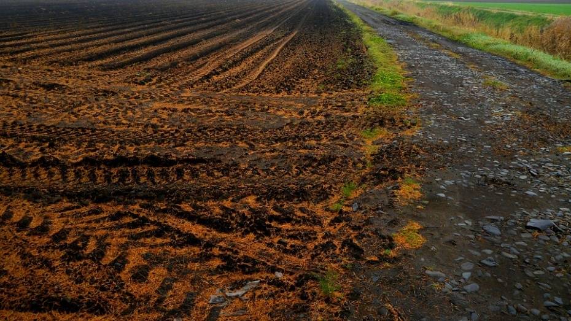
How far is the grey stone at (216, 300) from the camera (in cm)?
368.9
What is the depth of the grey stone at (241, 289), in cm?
381.6
